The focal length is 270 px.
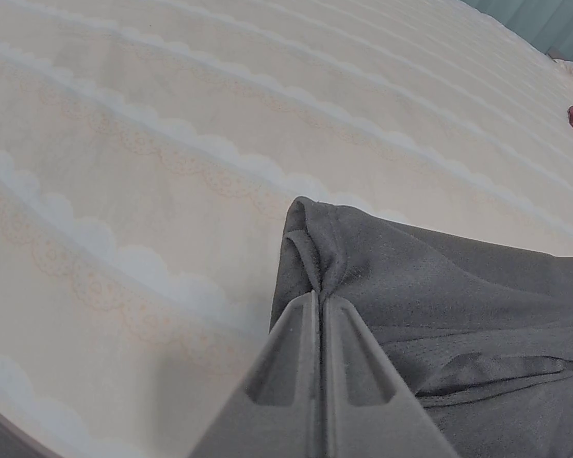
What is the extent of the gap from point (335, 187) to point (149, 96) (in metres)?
0.141

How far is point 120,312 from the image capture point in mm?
109

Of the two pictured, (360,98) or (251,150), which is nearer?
(251,150)

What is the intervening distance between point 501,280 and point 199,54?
0.292 meters

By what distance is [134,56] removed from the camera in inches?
6.79

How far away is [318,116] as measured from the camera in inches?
7.23

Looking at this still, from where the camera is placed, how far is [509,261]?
0.531 ft

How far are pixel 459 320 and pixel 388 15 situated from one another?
45.2cm

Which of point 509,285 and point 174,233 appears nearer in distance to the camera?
point 174,233

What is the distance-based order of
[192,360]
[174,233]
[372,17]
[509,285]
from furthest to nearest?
1. [372,17]
2. [509,285]
3. [174,233]
4. [192,360]

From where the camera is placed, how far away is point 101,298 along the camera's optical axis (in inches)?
4.31

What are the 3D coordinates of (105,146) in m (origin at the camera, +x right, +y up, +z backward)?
(-0.108, 0.043, -0.138)

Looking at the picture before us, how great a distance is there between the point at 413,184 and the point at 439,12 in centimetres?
61.9

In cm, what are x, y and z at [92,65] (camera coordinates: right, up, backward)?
(-15.8, 11.6, -16.0)

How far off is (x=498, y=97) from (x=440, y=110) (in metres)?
0.175

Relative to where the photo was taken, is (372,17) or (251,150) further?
(372,17)

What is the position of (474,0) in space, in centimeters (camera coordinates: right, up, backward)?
(97.1, 114.1, -83.9)

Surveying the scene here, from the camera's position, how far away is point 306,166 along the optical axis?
16.2cm

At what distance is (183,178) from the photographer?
0.142 meters

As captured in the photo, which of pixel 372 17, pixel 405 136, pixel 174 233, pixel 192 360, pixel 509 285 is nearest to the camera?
pixel 192 360

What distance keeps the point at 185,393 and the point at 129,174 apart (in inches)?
4.33

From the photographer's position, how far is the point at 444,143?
204 mm

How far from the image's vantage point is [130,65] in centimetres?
16.7
